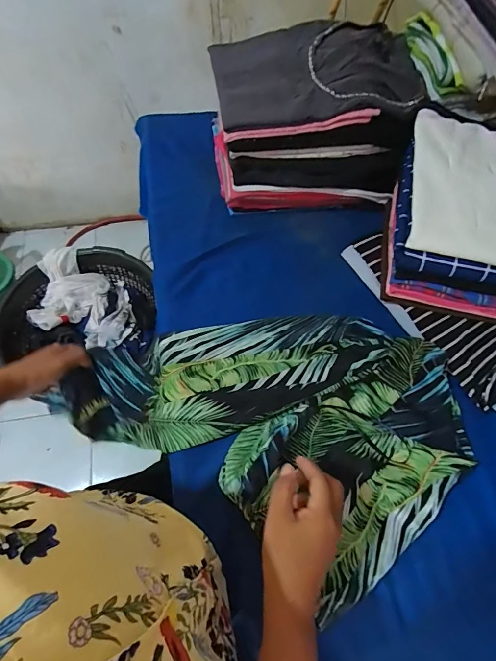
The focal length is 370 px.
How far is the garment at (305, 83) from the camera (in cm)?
54.2
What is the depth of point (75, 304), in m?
1.077
